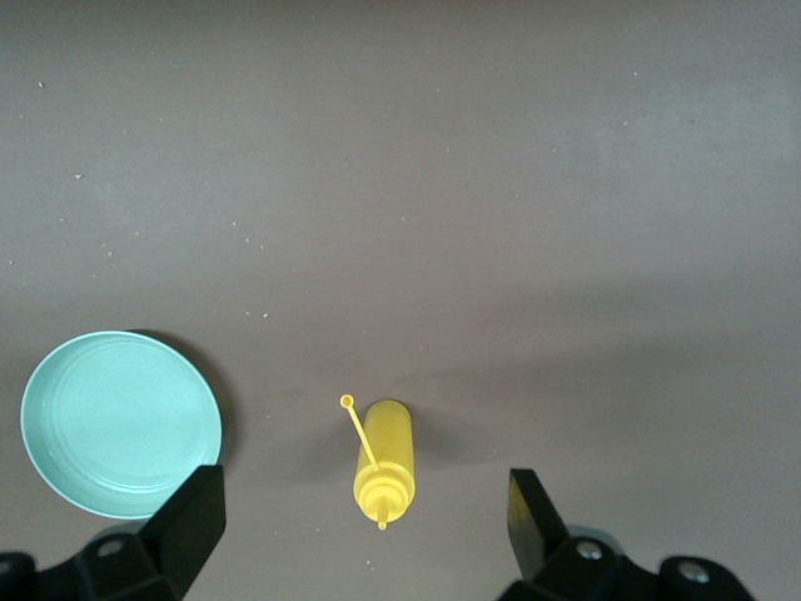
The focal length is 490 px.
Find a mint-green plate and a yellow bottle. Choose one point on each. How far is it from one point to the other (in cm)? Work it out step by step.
Mint-green plate: pixel (120, 416), depth ≈ 49.9 cm
Yellow bottle: pixel (384, 470), depth ≈ 36.7 cm
Offset across the image ≈ 28.0 cm
Depth offset = 49.9 − 36.7 = 13.2 cm
Distance = √(offset across the image² + depth offset²) = √(28.0² + 13.2²) = 31.0 cm
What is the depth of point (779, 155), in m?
0.469
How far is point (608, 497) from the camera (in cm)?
52.1
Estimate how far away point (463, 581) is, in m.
0.536
